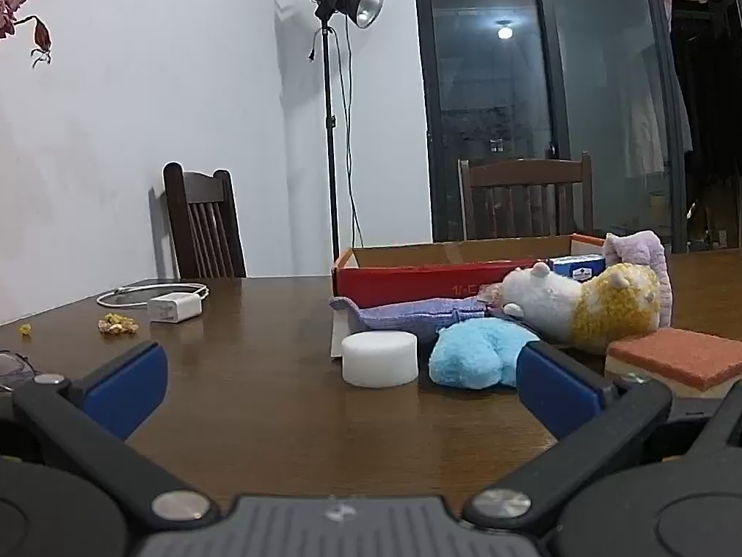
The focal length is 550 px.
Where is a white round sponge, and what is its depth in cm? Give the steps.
Position in the image: (379, 358)
Edge pixels: (341, 360), (418, 358)
Size in pixels = √((418 - 341)² + (360 - 358)²) = 77 px
Physical size ≈ 5.8 cm
Depth = focal length · physical size / size in pixels = 550 · 5.8 / 77 = 41.4 cm
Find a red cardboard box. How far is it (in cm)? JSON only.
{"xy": [420, 276], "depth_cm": 53.0}
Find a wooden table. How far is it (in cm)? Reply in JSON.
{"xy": [273, 427], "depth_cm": 33.0}
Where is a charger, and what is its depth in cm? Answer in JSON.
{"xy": [174, 307], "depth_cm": 63.8}
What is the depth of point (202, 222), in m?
1.249
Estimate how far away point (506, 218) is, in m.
1.682
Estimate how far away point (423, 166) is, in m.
2.265
